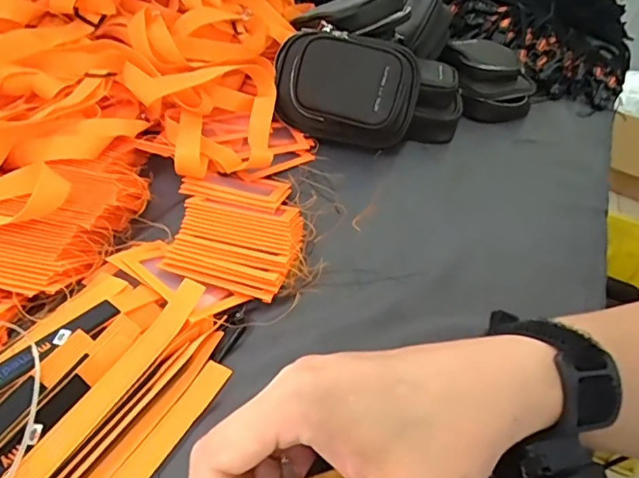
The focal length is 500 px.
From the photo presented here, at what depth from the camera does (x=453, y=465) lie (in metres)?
0.174

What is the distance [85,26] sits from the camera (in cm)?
58.5

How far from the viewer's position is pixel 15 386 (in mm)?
324

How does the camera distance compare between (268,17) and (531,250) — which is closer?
(531,250)

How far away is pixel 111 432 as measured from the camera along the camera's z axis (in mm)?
331

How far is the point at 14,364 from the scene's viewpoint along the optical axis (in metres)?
0.332

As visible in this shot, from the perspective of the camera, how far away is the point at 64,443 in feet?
1.023

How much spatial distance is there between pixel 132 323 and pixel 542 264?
394 mm

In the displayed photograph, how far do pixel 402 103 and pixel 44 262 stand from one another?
40.2 centimetres

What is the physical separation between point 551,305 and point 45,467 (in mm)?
437

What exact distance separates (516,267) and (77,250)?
1.344 feet

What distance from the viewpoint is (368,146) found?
61.9cm

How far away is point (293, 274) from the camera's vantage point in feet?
1.474

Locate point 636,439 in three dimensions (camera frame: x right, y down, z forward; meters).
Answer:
(0.174, 0.110, 0.273)

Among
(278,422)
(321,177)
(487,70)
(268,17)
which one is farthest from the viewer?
(487,70)

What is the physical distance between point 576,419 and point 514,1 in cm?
84.0

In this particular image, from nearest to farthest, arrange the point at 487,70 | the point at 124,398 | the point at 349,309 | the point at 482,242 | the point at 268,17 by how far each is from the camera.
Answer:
the point at 124,398, the point at 349,309, the point at 482,242, the point at 268,17, the point at 487,70

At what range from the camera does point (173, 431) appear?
339mm

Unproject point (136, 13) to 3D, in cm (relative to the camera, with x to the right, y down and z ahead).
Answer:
(-21.1, -26.0, 57.4)

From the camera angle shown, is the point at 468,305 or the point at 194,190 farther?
the point at 194,190

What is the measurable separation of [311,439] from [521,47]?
0.800m

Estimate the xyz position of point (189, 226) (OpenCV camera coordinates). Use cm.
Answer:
(-12.1, -1.2, 46.1)
